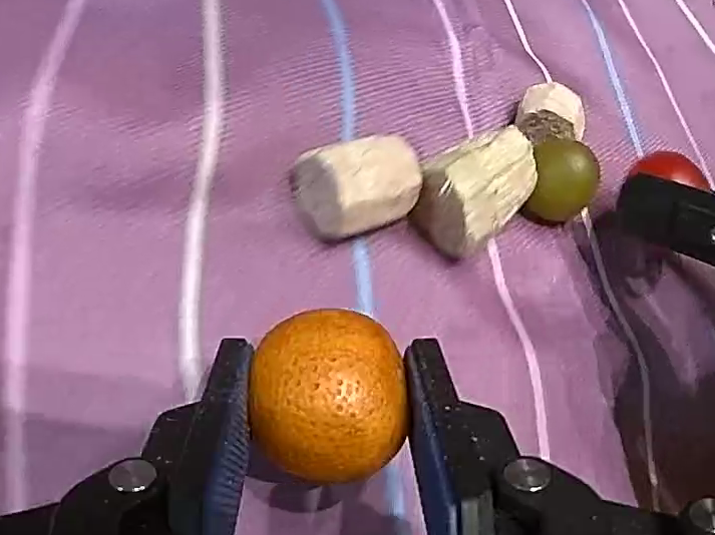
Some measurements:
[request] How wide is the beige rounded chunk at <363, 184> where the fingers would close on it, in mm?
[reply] 23
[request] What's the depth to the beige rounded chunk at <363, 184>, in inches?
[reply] 6.0
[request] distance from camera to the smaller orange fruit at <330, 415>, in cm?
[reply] 10.0
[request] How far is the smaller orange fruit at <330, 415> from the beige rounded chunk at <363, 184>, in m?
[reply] 0.066
